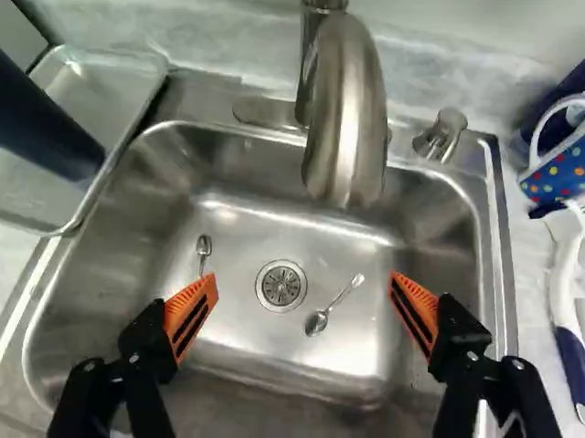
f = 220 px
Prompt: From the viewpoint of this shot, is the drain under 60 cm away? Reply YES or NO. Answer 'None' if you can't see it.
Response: YES

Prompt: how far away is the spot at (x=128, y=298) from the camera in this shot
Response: 39.1 cm

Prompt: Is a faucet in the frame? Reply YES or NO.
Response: YES

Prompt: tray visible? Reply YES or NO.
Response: YES

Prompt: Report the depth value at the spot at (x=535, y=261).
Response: 29.7 cm

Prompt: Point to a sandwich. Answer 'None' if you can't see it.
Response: None

